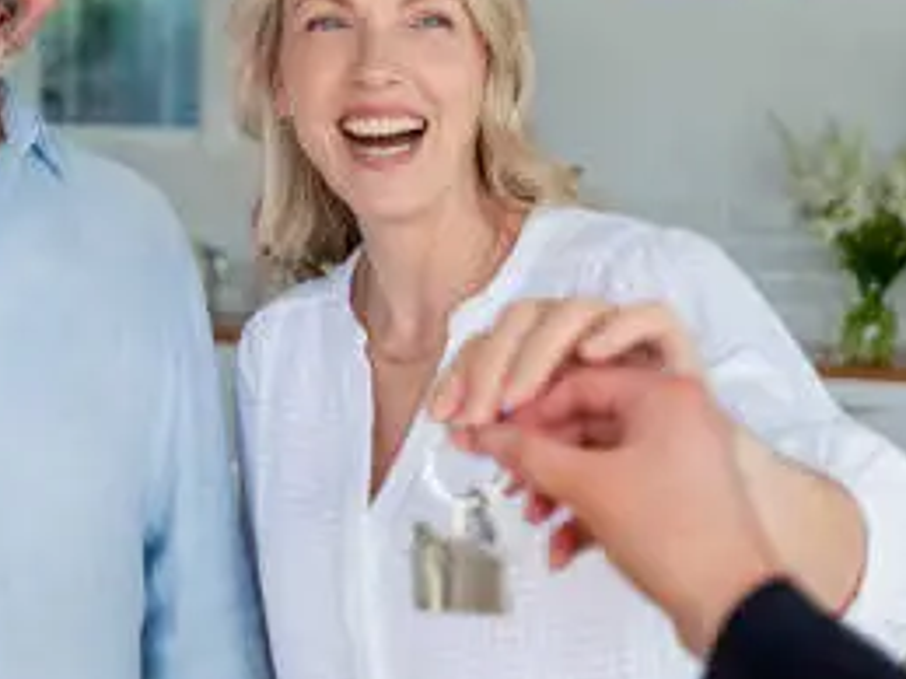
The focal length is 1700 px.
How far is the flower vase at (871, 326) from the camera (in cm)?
435.4
